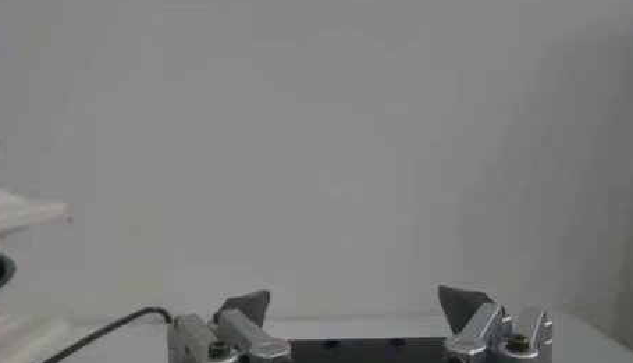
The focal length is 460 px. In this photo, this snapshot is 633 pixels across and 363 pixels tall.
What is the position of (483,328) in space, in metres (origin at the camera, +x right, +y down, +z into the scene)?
(0.062, 0.054, 0.163)

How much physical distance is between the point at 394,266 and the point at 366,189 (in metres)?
0.105

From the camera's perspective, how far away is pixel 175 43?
53.8 cm

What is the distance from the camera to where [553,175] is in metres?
0.574

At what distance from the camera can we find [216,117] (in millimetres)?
550

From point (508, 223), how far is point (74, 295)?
0.551 meters

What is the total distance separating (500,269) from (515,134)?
0.175 metres

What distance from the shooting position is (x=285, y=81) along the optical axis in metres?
0.548

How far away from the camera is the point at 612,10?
0.556 m

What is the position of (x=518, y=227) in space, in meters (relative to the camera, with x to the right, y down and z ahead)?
(0.262, 0.060, 0.578)

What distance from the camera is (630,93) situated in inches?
22.35

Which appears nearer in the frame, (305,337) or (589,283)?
(305,337)

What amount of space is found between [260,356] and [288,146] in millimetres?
423

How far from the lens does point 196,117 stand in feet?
1.803

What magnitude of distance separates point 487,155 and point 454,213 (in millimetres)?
85

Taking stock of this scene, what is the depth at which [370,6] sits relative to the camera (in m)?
0.542

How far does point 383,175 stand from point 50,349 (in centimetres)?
42.0

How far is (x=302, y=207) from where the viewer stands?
56.7 cm

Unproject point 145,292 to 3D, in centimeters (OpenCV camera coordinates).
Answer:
(-21.1, 13.8, 57.3)
